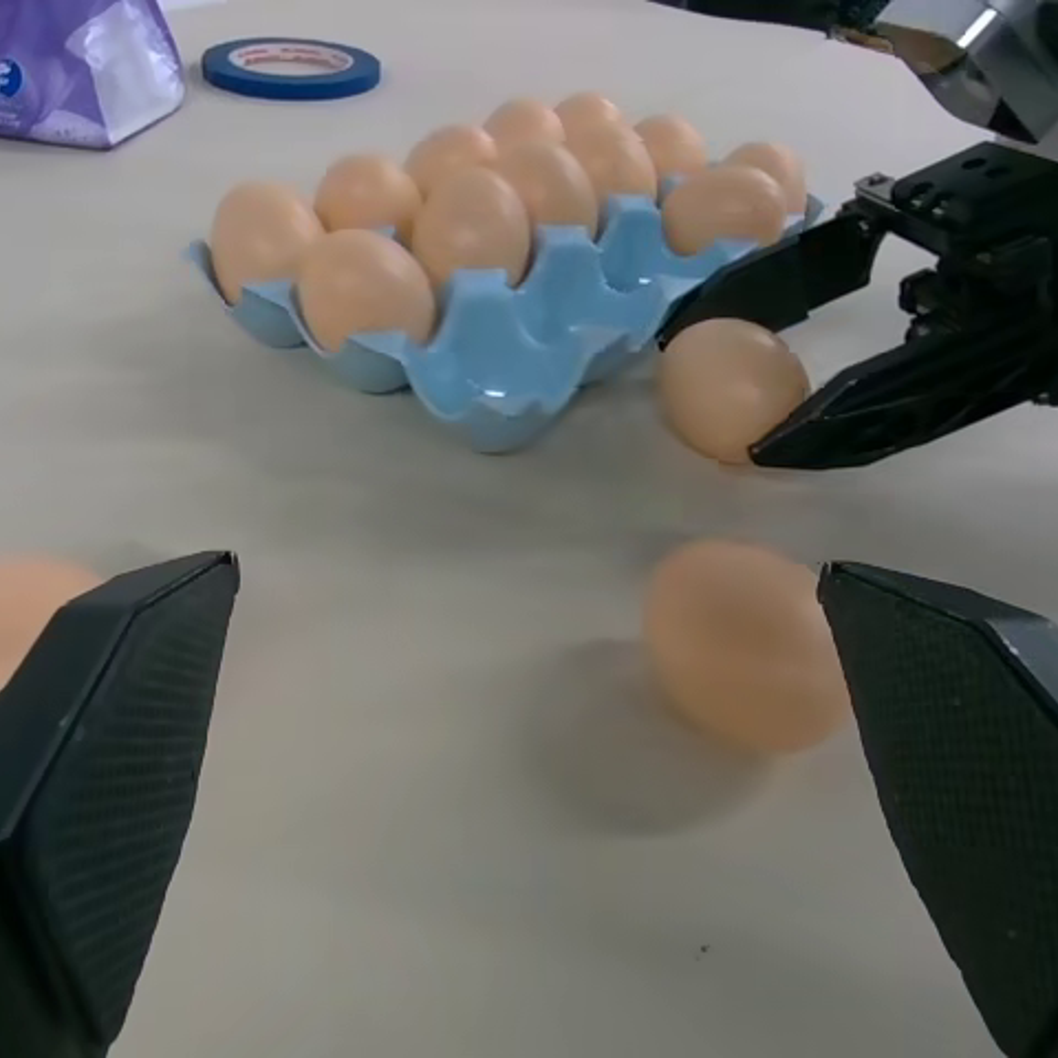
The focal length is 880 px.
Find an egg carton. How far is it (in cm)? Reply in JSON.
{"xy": [508, 358], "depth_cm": 25.7}
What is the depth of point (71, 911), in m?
0.062
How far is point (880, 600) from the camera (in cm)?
9.1
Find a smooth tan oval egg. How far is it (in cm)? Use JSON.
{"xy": [362, 285], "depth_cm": 24.8}
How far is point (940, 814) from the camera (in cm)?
7.8
